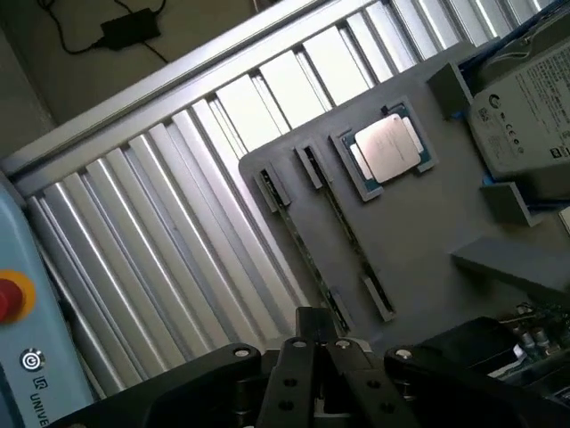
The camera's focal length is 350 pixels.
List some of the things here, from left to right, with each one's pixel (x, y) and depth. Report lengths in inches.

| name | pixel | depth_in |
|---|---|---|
| black power adapter | [140, 26] | 43.4 |
| gray plastic tray | [384, 259] | 10.9 |

